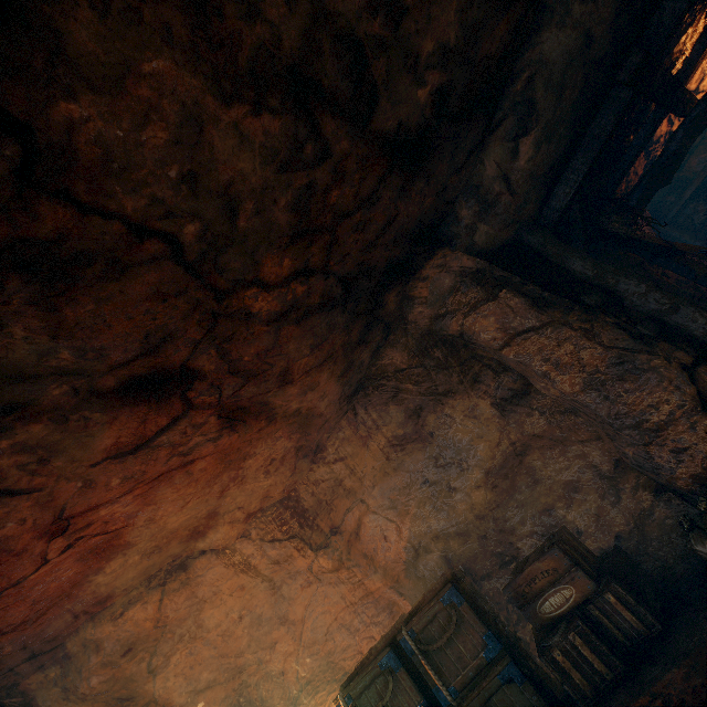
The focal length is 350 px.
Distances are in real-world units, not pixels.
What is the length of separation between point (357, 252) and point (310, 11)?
2126mm

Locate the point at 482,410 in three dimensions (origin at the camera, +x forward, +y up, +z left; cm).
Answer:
(658, -106, -240)

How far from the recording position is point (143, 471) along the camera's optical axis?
4.10 m

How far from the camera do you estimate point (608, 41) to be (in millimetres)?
4051

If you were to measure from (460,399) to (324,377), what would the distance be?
275 centimetres

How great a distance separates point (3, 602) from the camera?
4148mm

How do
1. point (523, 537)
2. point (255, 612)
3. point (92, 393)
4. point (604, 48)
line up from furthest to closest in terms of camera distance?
point (255, 612)
point (523, 537)
point (604, 48)
point (92, 393)

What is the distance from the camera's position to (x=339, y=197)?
354cm

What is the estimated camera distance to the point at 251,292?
3506mm

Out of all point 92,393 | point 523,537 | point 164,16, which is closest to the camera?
point 164,16

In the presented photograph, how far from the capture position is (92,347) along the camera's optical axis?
111 inches

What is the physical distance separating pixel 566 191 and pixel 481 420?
394 centimetres

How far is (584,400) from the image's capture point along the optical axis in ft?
14.9

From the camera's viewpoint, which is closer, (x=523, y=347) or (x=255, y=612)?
(x=523, y=347)

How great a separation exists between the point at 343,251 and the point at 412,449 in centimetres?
502

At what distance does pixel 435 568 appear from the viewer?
734cm

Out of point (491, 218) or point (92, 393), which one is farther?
point (491, 218)

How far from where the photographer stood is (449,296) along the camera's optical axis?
19.2 ft

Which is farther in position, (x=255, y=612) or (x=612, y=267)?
(x=255, y=612)

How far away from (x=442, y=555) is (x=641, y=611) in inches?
142

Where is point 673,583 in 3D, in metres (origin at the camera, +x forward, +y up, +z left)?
(4.53, -2.95, -4.10)

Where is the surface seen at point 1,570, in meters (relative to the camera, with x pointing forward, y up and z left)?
(3.73, -2.29, 3.72)

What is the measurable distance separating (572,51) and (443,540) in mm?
7741
